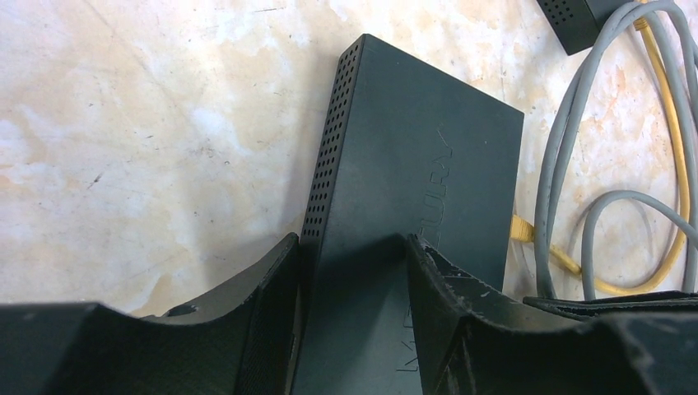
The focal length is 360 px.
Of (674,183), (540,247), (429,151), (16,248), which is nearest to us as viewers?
(16,248)

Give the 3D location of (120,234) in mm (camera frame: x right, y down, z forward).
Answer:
(-84, 13, 126)

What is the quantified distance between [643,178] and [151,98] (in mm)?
349

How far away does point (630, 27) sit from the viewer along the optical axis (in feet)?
0.956

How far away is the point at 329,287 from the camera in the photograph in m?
0.132

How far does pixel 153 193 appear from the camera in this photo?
0.432 feet

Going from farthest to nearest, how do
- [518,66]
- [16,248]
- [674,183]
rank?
1. [674,183]
2. [518,66]
3. [16,248]

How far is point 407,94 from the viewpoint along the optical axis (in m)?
0.153

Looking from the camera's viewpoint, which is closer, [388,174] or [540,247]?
[388,174]

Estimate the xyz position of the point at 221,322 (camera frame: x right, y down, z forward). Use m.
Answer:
(-0.023, 0.022, 0.062)

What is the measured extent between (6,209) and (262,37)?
11.0cm

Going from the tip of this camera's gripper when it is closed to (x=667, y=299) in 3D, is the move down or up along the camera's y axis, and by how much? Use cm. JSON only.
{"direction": "down", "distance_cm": 2.8}

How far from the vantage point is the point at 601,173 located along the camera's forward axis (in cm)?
26.1

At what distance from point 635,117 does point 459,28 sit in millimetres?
189

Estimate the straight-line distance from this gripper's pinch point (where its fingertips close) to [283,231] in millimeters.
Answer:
31

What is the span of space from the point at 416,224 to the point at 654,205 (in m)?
0.244

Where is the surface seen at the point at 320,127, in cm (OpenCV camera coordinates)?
(-1.6, -3.2, 16.3)

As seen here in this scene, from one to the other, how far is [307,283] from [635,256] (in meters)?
0.277

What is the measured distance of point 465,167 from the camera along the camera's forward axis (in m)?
0.166

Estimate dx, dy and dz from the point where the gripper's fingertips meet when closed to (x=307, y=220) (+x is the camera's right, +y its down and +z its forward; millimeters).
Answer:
(-20, -10, 1)

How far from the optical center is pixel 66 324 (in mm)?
33

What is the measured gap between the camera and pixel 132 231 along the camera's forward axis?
0.420ft

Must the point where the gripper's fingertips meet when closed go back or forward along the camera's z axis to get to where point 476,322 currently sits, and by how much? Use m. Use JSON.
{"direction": "back", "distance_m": 0.086}

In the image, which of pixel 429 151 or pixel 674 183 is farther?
pixel 674 183

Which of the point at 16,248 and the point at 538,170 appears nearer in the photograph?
the point at 16,248

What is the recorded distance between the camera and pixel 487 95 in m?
0.176

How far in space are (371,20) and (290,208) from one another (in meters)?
0.104
